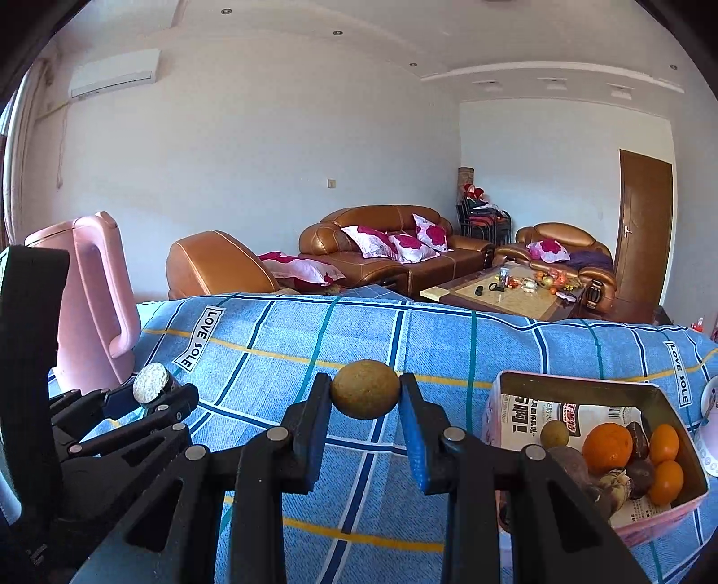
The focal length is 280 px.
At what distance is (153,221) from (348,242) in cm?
162.6

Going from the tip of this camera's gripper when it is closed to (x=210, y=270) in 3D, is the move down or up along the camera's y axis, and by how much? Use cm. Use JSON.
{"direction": "up", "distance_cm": 18.5}

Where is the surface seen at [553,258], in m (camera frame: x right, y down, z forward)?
(2.164, -0.581, 2.544)

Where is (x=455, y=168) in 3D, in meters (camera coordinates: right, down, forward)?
(1.469, -2.224, 3.771)

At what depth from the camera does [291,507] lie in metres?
0.144

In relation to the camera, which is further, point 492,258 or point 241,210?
point 492,258

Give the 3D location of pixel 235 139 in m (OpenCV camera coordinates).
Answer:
(-1.037, -1.398, 1.777)

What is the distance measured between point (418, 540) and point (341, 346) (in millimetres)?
197

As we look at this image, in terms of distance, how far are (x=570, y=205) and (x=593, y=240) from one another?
0.673 m

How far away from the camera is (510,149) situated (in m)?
3.208

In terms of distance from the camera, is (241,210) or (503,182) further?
(503,182)

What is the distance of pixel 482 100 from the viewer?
318.3 centimetres

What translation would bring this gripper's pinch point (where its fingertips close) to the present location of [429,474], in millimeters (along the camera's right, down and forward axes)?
(17, 8, -66)

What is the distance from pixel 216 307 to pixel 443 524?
0.346 meters

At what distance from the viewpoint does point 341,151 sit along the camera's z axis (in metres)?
2.471

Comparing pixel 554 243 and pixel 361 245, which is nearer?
pixel 361 245

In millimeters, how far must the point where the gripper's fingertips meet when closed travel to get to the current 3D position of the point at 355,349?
149

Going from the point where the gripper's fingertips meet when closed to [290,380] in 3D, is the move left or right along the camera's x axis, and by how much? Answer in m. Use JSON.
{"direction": "left", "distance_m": 0.072}

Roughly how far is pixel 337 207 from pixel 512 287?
1.846 meters

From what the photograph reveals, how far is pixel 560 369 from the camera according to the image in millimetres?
223

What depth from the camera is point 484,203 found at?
3.438 m

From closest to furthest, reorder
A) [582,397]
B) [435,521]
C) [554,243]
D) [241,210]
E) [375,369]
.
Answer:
[375,369] < [435,521] < [582,397] < [241,210] < [554,243]

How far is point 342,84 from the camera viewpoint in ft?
7.195

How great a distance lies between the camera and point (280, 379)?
10.36 inches

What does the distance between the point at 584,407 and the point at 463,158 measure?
4646 mm

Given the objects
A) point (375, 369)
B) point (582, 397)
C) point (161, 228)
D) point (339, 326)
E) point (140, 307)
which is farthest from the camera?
point (161, 228)

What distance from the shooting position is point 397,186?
309.4 cm
